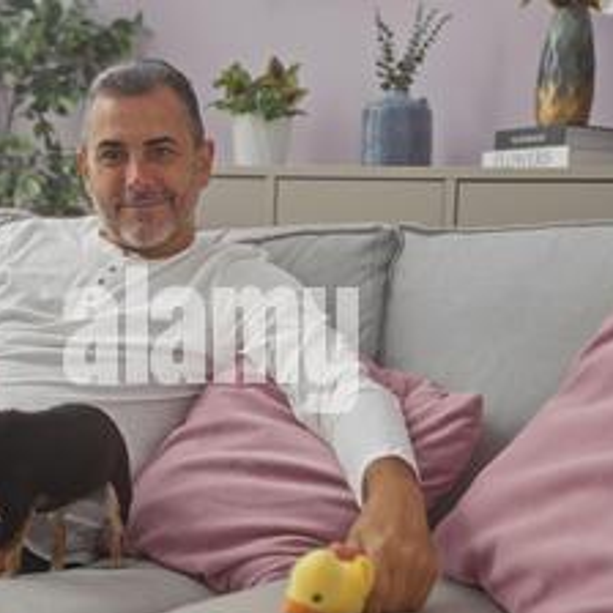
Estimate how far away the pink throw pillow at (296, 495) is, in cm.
126.2
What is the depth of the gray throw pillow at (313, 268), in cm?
159.9
